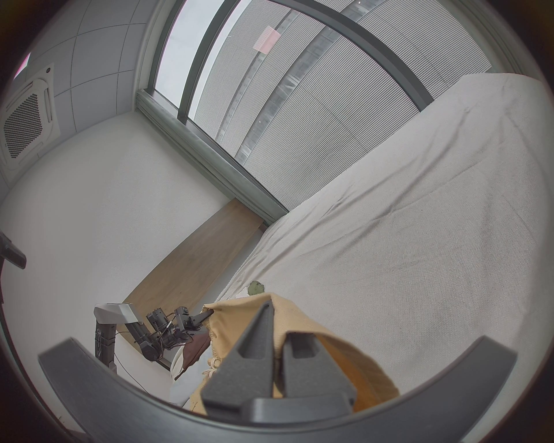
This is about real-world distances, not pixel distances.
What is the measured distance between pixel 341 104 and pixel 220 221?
4.263 feet

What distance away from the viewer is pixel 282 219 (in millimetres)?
1301

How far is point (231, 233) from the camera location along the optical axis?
1294mm

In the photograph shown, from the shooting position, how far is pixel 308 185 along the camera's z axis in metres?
1.21

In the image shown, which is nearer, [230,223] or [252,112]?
[252,112]

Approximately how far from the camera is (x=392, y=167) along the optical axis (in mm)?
408

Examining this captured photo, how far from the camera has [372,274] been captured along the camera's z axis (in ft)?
0.75

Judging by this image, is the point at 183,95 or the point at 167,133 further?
the point at 167,133

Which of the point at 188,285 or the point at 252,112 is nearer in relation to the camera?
the point at 188,285

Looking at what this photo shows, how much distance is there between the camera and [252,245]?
4.616 ft

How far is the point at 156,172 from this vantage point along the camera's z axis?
1.19 metres

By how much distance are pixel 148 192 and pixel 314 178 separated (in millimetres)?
1451

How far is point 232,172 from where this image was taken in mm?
1297

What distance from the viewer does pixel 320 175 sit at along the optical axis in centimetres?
111.5

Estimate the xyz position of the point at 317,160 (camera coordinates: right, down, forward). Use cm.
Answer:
(30.6, -46.6, 106.1)

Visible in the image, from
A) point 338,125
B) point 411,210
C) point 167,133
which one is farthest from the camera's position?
point 167,133

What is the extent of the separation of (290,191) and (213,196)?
783mm

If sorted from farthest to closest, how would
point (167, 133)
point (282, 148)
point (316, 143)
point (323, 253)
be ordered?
point (167, 133) > point (282, 148) > point (316, 143) > point (323, 253)

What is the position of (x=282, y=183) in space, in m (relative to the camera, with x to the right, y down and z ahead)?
(0.049, -0.346, 1.326)

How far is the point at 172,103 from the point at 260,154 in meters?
1.38

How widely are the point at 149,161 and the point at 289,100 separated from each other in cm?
144.0

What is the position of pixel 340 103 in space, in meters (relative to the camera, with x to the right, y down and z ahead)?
(0.409, -0.763, 0.763)

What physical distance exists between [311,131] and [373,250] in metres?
0.99
